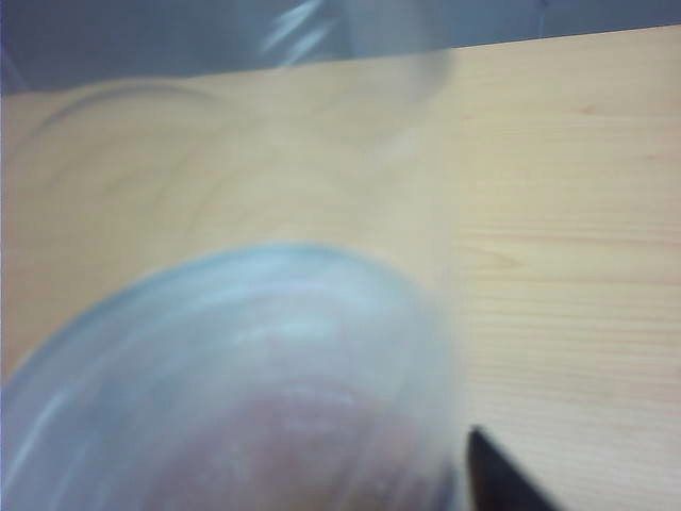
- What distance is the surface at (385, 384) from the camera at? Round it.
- 21 cm
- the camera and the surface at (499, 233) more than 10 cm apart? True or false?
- true
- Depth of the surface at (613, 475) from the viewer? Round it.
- 17 cm
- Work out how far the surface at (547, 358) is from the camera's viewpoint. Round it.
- 21 cm
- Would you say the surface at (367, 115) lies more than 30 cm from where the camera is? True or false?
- true
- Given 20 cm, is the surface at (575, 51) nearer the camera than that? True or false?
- false
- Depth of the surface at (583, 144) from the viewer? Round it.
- 34 cm
